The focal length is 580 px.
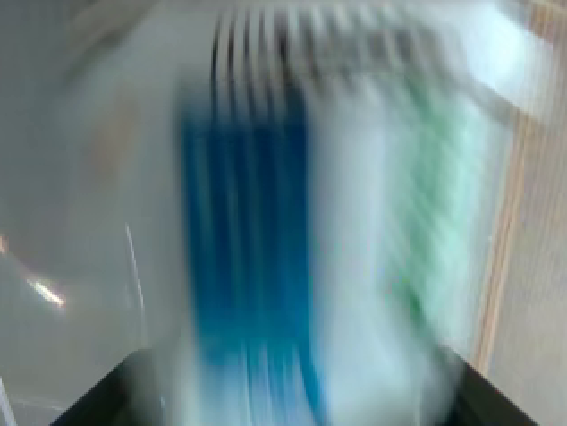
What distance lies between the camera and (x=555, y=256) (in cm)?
17.0

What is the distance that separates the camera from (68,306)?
21.4 centimetres

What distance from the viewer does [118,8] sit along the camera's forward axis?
15.3 centimetres

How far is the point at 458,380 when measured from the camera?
0.081m

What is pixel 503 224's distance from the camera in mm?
167

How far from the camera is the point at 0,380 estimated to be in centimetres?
24.4

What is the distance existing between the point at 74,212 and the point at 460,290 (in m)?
0.126

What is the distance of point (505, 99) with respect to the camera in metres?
0.148

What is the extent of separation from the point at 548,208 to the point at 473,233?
0.072ft

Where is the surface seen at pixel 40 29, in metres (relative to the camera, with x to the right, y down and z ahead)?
(-0.068, -0.051, 0.160)

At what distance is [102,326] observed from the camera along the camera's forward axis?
0.711ft

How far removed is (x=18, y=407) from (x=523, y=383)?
20.0 cm

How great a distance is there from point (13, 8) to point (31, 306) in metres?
0.110

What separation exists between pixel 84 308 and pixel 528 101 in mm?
163

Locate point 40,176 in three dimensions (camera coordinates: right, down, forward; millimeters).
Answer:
(-77, -12, 186)

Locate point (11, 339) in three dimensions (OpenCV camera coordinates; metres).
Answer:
(-0.105, 0.048, 0.229)

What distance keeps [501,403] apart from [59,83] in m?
0.145

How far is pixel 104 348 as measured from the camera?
22.2 centimetres
